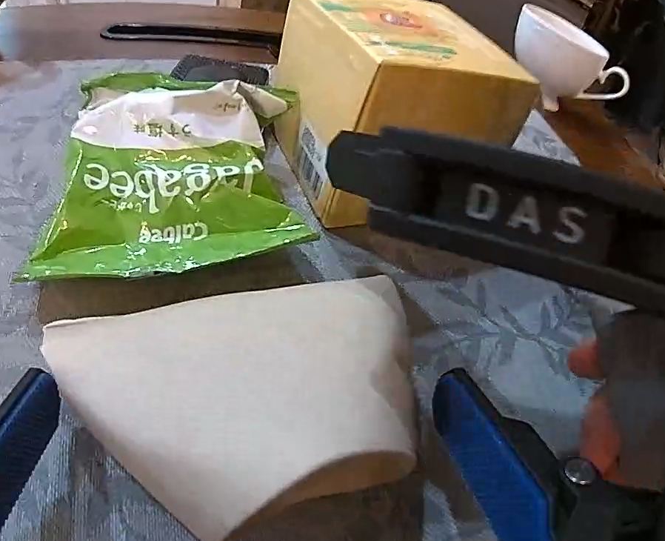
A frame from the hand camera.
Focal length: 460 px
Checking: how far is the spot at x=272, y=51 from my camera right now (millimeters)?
about 267 mm
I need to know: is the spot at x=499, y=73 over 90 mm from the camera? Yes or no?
yes
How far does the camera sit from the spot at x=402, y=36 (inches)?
about 5.6 in
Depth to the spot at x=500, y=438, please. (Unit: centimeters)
about 8.5 cm
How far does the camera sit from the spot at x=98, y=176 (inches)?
about 5.2 in
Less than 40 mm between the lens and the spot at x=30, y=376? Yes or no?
no
